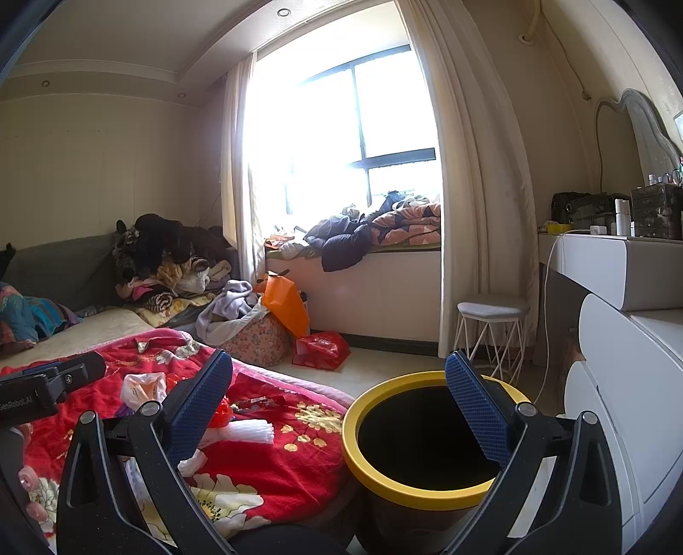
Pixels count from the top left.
The depth of point 261,256 is 2.0 meters.
The depth of point 453,219 is 1.1 meters.
The depth of point 321,125 is 2.4 meters.
